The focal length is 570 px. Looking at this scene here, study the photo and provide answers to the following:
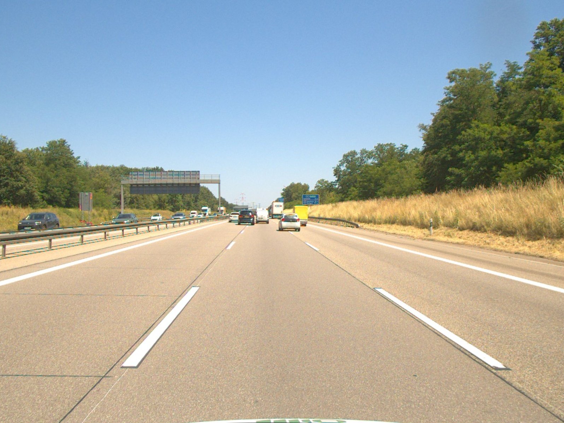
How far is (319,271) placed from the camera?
1469 centimetres

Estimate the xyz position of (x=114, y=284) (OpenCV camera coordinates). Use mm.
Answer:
(-3384, 1415, 11431)

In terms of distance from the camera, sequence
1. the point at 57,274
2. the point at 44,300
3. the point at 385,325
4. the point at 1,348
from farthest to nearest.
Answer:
the point at 57,274
the point at 44,300
the point at 385,325
the point at 1,348

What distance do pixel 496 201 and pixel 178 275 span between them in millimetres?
24710

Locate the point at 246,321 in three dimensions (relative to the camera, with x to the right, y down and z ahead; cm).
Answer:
(-50, 146, 789)

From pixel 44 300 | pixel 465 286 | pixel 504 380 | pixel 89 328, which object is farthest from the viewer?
pixel 465 286

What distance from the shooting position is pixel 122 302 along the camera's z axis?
30.7ft

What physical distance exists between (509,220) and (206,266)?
18.7m

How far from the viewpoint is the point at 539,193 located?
97.9 ft

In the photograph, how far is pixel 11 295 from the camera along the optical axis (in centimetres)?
984

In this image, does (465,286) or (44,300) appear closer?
(44,300)

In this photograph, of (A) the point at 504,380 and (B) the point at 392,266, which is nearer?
(A) the point at 504,380

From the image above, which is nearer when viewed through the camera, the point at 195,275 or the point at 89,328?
the point at 89,328

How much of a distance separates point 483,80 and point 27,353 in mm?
67483

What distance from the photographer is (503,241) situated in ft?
88.0

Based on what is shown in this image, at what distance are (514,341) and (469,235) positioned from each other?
25.5 m

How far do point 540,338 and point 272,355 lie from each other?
341 cm

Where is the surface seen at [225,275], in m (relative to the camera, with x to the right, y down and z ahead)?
(-1.34, 1.45, 13.51)

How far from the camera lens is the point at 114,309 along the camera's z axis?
872 centimetres

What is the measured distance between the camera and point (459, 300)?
10.1 m

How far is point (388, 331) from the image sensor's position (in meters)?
7.33

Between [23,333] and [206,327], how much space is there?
7.42 feet

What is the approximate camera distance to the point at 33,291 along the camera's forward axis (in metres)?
10.4
